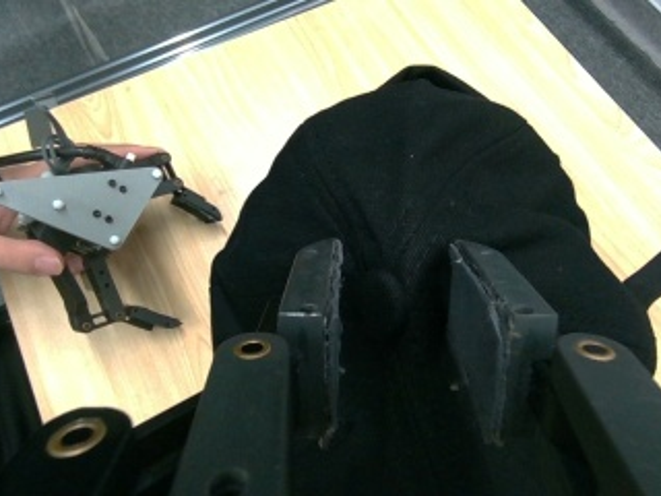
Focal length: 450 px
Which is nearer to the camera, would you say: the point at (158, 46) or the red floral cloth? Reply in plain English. I can't answer that: there isn't a red floral cloth in the photo.
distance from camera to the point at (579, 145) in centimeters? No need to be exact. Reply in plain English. About 43cm from the camera.
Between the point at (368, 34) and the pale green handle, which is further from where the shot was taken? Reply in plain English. There isn't a pale green handle in this view.
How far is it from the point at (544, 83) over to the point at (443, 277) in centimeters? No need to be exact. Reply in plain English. Estimated: 44cm.
